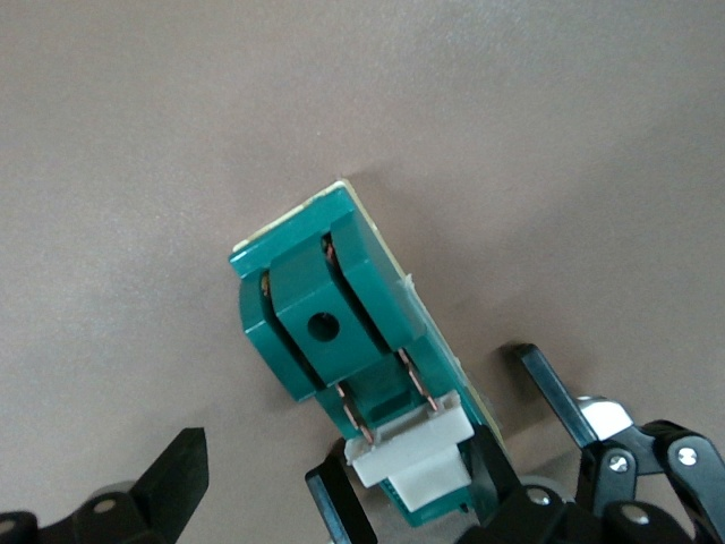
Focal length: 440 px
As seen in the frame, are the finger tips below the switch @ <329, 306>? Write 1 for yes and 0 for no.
1
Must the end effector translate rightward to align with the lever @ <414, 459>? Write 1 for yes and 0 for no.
1
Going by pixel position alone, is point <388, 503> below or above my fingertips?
below
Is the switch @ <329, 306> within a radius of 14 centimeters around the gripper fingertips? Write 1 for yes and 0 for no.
1
